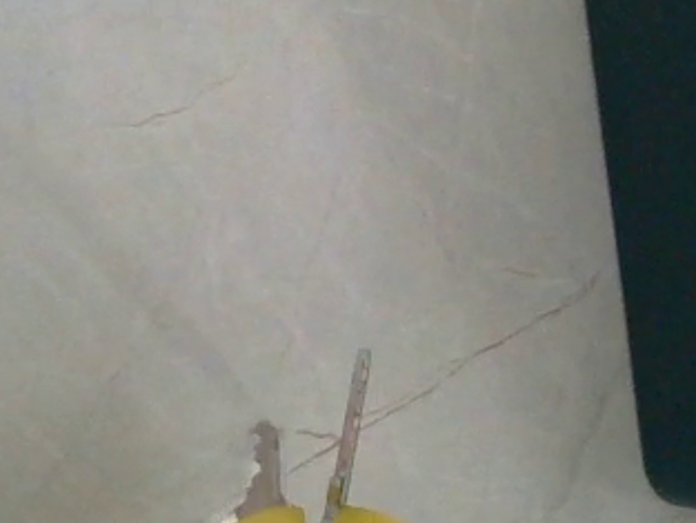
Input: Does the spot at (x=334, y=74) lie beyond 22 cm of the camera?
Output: no
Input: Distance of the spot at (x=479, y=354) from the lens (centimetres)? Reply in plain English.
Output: The spot at (x=479, y=354) is at a depth of 14.6 cm.
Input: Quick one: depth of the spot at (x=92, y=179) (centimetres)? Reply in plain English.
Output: The distance from the camera to the spot at (x=92, y=179) is 10.9 cm.
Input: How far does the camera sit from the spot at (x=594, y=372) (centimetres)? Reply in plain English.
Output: The range from the camera to the spot at (x=594, y=372) is 16.3 cm.
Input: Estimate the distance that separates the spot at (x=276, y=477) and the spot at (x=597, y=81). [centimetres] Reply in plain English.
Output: The distance separating the spot at (x=276, y=477) and the spot at (x=597, y=81) is roughly 9.2 cm.
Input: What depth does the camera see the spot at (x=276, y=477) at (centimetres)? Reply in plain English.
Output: The spot at (x=276, y=477) sits 12.4 cm from the camera.
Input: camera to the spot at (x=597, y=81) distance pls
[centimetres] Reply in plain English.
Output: The distance from the camera to the spot at (x=597, y=81) is 16.1 cm.
